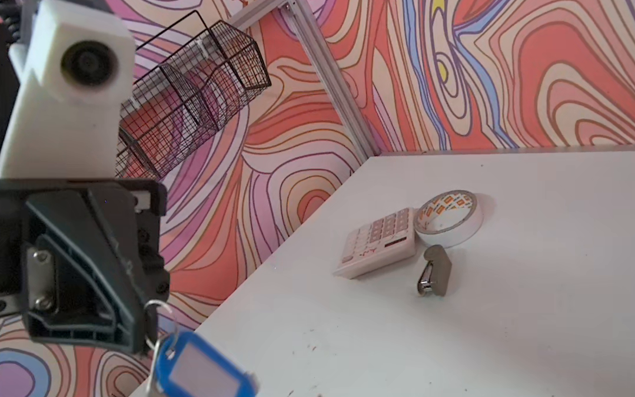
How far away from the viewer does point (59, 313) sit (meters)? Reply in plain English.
In this image, the depth of point (59, 313) is roughly 0.174 meters.

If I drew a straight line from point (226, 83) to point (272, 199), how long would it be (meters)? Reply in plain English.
The 3D distance between point (226, 83) and point (272, 199) comes to 0.238 meters.

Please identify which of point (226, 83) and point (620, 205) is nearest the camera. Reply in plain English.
Out of point (226, 83) and point (620, 205), closest to the camera is point (620, 205).

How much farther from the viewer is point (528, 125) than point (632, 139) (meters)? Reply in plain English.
Along the viewing axis, point (528, 125) lies beyond point (632, 139) by 0.102 meters.

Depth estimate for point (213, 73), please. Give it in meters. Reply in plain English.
The distance from the camera to point (213, 73) is 0.744 meters.

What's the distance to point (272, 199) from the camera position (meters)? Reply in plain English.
Along the camera's viewing axis, point (272, 199) is 0.855 meters out.

